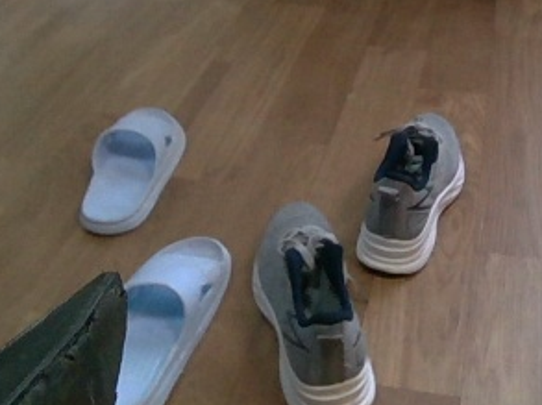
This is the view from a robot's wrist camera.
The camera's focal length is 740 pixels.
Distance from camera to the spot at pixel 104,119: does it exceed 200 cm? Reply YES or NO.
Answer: NO
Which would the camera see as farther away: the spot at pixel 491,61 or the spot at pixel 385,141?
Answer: Between the spot at pixel 491,61 and the spot at pixel 385,141, the one lying at greater depth is the spot at pixel 491,61.
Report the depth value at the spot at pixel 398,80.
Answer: In this image, the depth of the spot at pixel 398,80 is roughly 119.3 cm.
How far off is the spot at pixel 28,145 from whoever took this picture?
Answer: The spot at pixel 28,145 appears at a camera distance of 111.1 cm.
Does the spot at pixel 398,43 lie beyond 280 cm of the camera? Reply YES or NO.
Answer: NO
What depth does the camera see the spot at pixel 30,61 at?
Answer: The picture puts the spot at pixel 30,61 at a depth of 132.7 cm.
